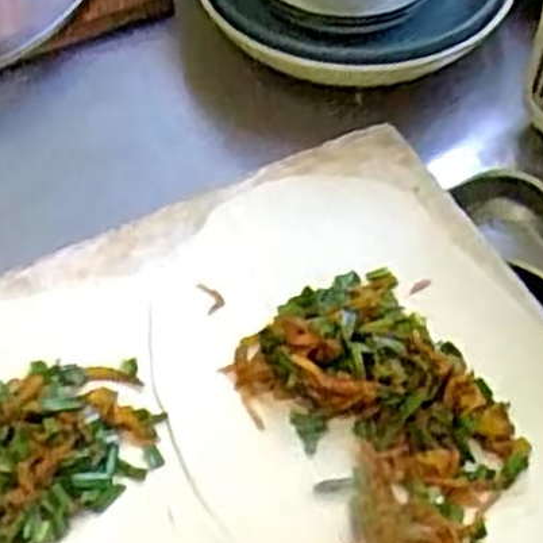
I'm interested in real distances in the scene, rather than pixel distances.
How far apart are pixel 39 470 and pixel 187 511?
6.8cm

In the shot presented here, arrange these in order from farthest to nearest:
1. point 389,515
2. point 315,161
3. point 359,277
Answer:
point 315,161 → point 359,277 → point 389,515

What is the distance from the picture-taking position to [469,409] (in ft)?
1.522

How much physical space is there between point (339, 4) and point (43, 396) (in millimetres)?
284

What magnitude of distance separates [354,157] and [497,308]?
0.389 feet

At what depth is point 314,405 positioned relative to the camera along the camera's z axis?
1.551ft

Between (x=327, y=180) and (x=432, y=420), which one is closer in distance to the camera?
(x=432, y=420)

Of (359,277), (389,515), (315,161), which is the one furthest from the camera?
(315,161)

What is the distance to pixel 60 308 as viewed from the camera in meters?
0.502

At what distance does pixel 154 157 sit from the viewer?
61.3cm

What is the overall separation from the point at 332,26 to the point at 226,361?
22.7 cm

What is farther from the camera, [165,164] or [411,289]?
[165,164]

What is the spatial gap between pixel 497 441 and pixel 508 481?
0.018 metres

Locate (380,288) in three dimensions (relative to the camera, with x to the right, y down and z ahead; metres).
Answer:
(0.055, 0.008, 0.509)

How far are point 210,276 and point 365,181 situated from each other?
0.107 metres

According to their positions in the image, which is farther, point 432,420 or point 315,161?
point 315,161

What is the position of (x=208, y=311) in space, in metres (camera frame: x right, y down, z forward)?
(-0.032, 0.020, 0.507)

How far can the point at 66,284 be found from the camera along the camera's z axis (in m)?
0.511

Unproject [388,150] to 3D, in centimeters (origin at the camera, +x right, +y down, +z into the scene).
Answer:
(6.6, -6.8, 56.3)

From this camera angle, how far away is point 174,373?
19.17 inches

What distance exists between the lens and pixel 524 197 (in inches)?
23.27

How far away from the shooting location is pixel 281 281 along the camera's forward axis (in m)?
0.513

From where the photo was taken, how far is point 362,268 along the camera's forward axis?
51.9cm
